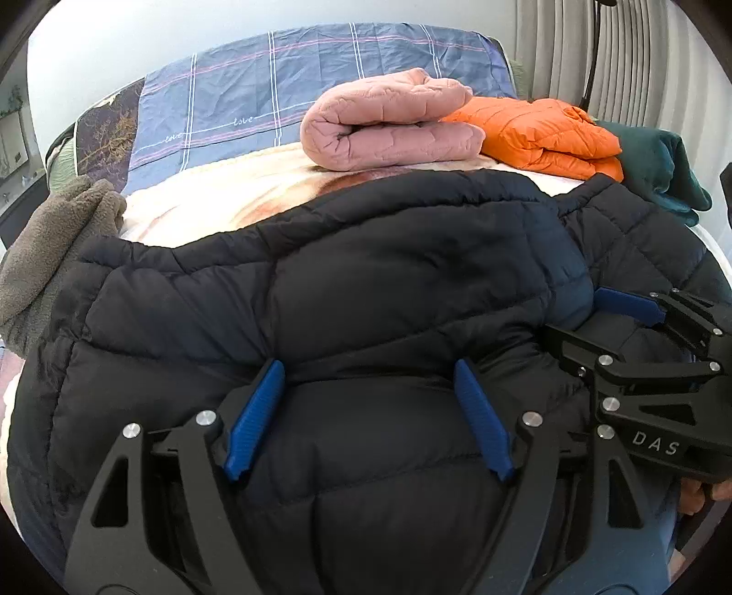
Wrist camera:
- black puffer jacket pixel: (389,275)
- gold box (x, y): no gold box in view
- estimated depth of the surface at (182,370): 0.102 metres
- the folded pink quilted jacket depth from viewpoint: 0.298 metres
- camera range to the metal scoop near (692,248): not in frame
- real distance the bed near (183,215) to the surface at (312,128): 0.177 metres
